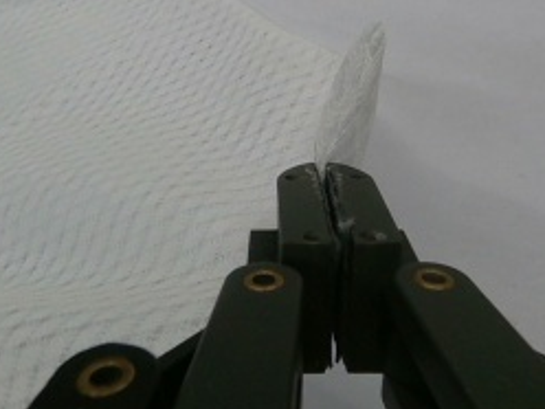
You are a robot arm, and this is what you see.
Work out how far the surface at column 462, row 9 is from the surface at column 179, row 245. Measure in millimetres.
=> Roughly 139 mm.
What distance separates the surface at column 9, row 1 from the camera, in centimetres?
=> Roughly 25.1 cm.
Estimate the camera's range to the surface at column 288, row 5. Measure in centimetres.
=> Roughly 20.2 cm.
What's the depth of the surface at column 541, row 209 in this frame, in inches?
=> Roughly 5.5 in.
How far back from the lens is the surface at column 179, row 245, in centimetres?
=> Roughly 15.6 cm.
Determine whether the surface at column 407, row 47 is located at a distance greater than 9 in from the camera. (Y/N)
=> N.
